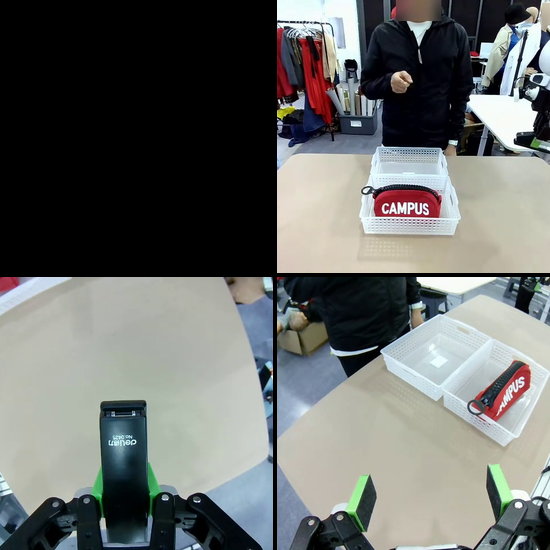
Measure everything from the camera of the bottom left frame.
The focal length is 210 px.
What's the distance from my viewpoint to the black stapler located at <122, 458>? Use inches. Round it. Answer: The depth is 4 in.
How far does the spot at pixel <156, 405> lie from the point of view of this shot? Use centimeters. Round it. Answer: Around 38 cm.
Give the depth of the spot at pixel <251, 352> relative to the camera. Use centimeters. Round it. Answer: Close to 38 cm.
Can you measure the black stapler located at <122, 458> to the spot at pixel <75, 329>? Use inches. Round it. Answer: Straight line: 12 in.
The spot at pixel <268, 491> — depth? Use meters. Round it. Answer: It's 1.64 m away.
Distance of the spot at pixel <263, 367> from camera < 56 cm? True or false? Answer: false
